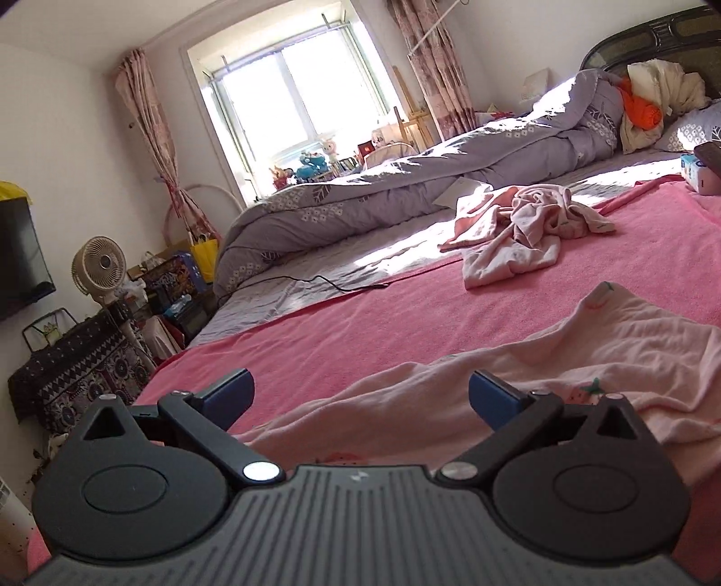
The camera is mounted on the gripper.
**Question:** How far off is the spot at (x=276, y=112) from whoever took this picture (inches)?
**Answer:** approx. 113.8 in

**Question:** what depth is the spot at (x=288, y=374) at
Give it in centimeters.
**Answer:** approx. 37.6 cm

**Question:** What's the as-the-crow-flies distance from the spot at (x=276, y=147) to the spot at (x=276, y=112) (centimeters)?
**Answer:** approx. 36.0 cm

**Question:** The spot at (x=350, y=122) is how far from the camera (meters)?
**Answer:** approx. 2.941 m

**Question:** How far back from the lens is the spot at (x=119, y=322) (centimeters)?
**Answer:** approx. 128.1 cm

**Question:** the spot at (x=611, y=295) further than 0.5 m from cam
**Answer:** no

